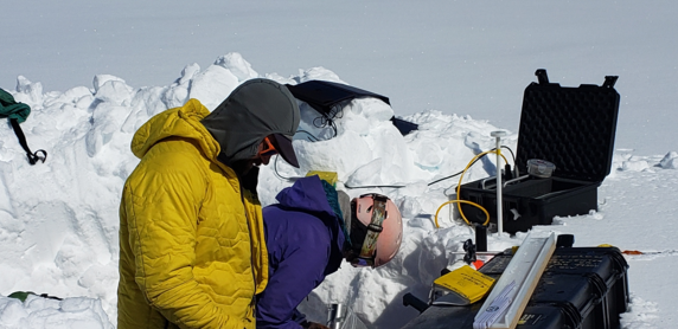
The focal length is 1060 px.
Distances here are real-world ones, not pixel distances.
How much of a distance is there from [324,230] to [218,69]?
8.20 feet

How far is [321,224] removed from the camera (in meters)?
3.60

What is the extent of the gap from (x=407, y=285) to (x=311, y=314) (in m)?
0.48

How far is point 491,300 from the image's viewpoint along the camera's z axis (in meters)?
3.12

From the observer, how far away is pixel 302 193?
3.60m

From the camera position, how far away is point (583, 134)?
15.2 ft

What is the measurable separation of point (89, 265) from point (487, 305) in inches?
120

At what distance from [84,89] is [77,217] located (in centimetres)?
101

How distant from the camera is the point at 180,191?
2.97 m

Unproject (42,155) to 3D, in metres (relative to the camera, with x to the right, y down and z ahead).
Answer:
(-1.51, -0.04, 5.42)

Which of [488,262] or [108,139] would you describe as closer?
[488,262]

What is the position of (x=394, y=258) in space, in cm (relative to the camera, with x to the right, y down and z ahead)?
(23, 40, 448)

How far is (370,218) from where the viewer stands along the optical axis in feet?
12.1

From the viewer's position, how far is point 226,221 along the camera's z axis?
10.4 feet

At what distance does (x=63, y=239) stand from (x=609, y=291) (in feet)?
10.3

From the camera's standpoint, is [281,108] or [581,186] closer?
[281,108]

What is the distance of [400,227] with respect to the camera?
3.83 meters

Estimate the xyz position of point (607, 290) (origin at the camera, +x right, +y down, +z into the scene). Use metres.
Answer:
(0.87, 0.41, 3.44)

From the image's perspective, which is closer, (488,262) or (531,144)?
(488,262)

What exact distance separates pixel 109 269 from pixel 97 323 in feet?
8.59

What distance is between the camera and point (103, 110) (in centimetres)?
565

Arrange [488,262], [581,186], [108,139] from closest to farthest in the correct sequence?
[488,262] → [581,186] → [108,139]

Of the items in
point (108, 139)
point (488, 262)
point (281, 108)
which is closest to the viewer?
point (281, 108)
